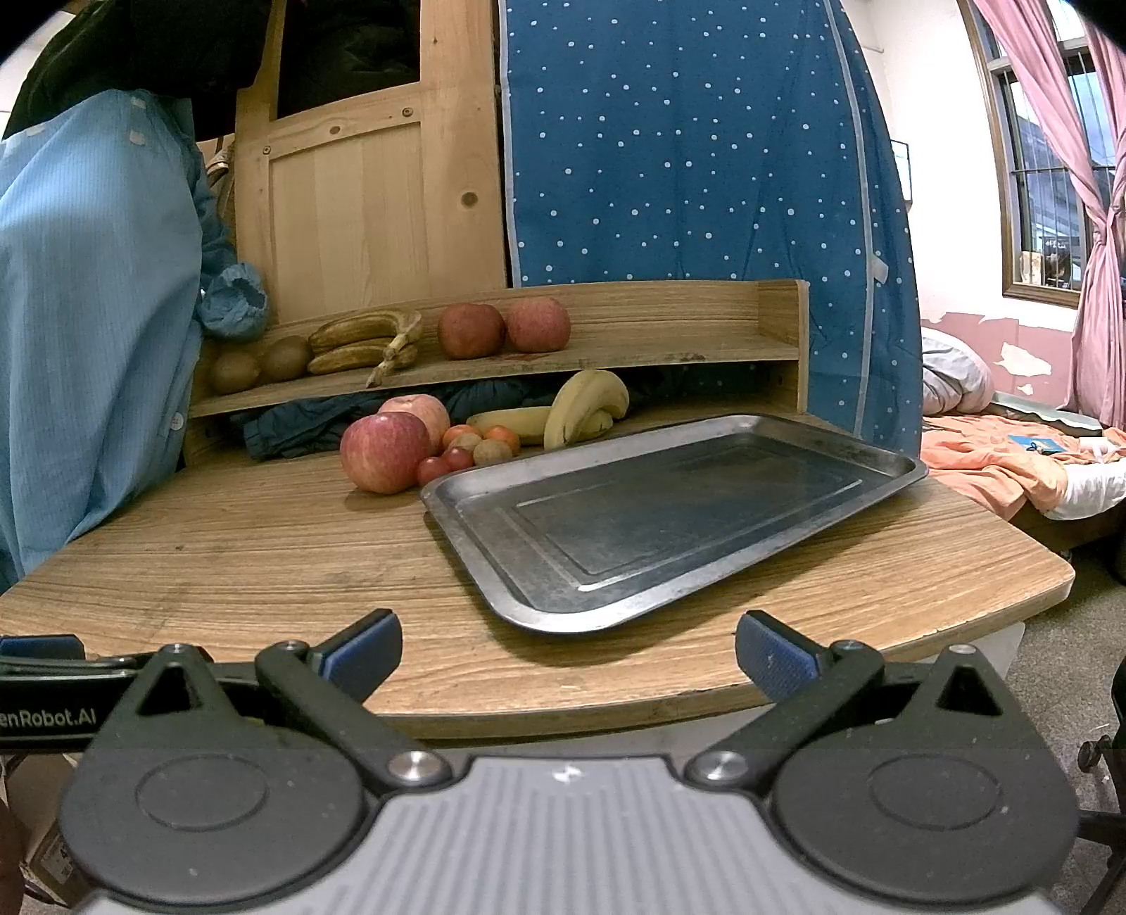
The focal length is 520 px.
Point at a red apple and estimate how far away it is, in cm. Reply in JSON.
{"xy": [385, 449], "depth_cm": 33.7}
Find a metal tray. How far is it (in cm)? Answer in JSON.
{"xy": [588, 538], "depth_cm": 27.5}
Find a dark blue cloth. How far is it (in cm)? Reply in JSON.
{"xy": [678, 138], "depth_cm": 49.0}
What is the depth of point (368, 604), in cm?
22.7
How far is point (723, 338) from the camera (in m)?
0.540
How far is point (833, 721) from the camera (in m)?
0.064
